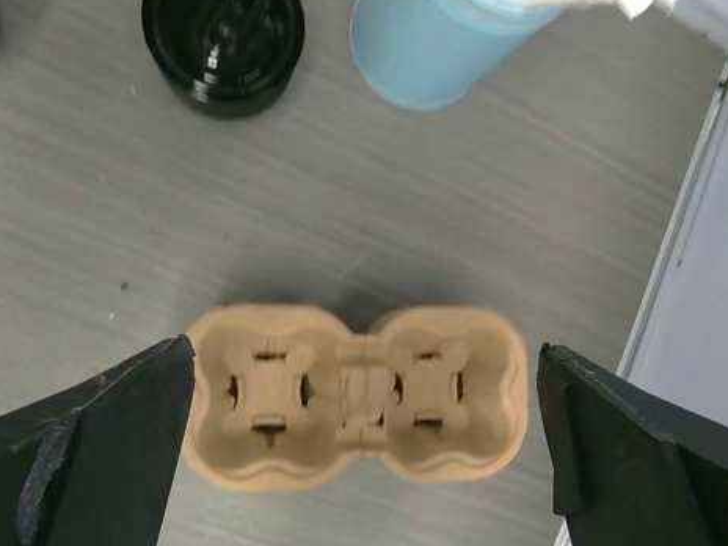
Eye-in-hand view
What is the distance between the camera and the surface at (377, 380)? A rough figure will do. The distance between the lens and the surface at (377, 380) is 0.37 metres.
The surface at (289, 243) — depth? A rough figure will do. Looking through the camera, the surface at (289, 243) is about 0.44 metres away.
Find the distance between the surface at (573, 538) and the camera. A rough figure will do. The camera's distance to the surface at (573, 538) comes out to 0.12 metres.
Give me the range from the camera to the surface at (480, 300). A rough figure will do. The estimated depth of the surface at (480, 300) from the camera is 0.47 metres.
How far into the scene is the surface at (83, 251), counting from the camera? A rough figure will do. In this image, the depth of the surface at (83, 251) is roughly 0.41 metres.
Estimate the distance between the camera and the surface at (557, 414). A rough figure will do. The camera's distance to the surface at (557, 414) comes out to 0.13 metres.
